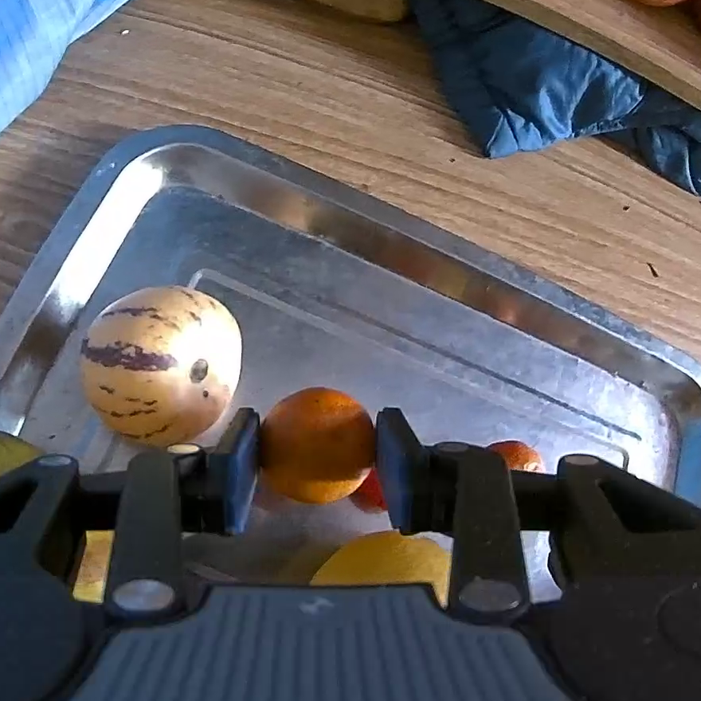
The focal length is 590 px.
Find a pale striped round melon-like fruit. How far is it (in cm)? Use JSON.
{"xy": [162, 352], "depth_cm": 15.9}
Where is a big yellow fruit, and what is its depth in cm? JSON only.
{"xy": [389, 557], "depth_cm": 15.3}
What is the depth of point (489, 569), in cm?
6.4
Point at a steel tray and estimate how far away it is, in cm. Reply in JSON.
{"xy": [344, 291], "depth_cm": 22.8}
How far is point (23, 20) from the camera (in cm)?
20.4
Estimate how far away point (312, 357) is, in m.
0.21
